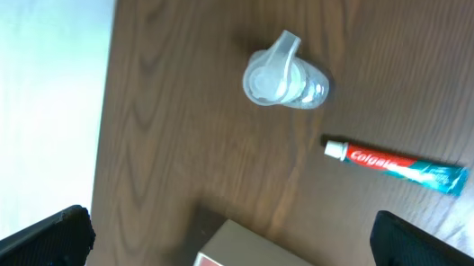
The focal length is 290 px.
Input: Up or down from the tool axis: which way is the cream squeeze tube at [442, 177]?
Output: In gripper coordinates, the vertical direction toward the cream squeeze tube at [442, 177] is down.
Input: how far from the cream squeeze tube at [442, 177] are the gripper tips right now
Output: The cream squeeze tube at [442, 177] is 31.7 centimeters away.
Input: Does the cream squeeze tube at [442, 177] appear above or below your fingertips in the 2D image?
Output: The cream squeeze tube at [442, 177] appears above the fingertips in the 2D image.
